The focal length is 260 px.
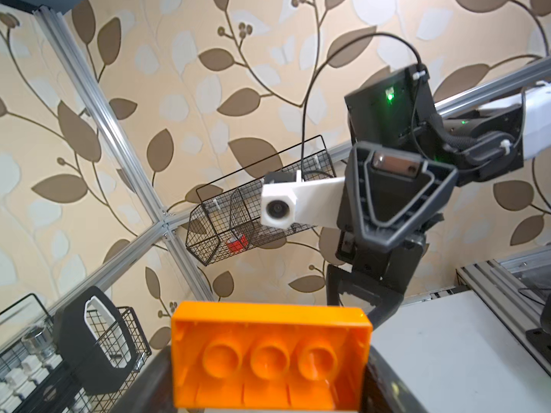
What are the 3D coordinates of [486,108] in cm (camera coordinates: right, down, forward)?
(20.9, -9.1, 26.3)

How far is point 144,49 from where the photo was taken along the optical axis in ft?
2.00

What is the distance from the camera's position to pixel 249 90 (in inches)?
24.27

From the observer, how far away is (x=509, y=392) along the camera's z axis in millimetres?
430

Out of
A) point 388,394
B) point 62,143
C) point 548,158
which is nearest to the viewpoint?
point 388,394

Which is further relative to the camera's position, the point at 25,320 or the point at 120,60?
the point at 120,60

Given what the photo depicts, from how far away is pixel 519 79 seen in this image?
1.782 ft

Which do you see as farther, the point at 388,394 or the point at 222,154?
the point at 222,154

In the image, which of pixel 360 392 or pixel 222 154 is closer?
pixel 360 392

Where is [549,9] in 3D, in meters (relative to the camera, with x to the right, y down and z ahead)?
(0.522, -0.351, 0.515)

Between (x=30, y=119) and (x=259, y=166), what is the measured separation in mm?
471

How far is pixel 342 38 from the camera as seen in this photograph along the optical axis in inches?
22.24

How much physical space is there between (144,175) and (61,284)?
13.04 inches

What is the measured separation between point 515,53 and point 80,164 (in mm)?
938

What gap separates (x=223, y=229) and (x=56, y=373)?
45.5 centimetres

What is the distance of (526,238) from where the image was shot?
65.5 centimetres

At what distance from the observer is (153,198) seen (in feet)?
2.33

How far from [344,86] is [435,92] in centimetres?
19.5

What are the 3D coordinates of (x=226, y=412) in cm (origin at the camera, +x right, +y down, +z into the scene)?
(-11.6, 45.9, 59.3)

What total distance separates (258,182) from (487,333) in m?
0.57

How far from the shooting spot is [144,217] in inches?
27.15

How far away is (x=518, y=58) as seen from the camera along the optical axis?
1.780 feet

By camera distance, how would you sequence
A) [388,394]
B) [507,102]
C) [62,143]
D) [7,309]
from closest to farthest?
[388,394], [507,102], [7,309], [62,143]
